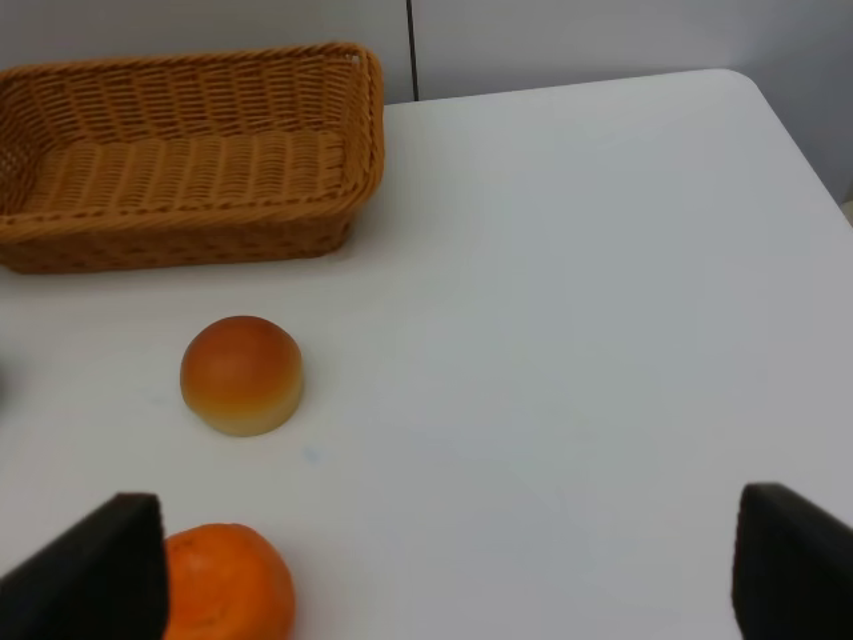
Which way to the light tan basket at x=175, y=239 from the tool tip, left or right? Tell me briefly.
Hmm, left.

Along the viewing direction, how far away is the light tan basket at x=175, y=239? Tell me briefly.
About 51.2 cm from the camera.

